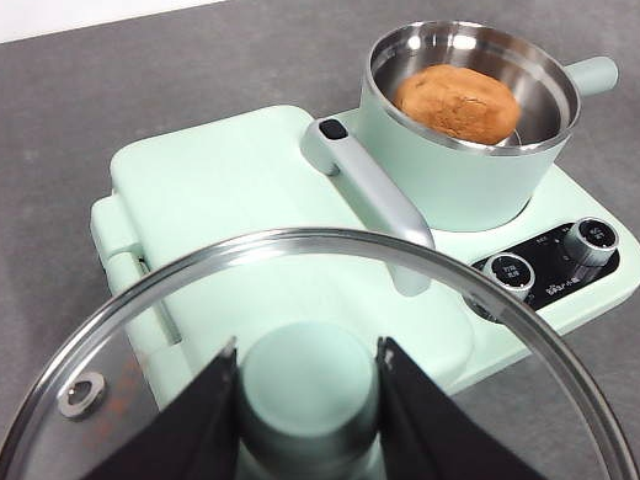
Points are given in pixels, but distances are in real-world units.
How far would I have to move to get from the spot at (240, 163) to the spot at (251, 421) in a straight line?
~32.0 cm
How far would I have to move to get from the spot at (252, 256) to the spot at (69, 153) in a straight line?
~40.1 cm
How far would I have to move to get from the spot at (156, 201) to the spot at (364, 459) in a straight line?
~29.7 cm
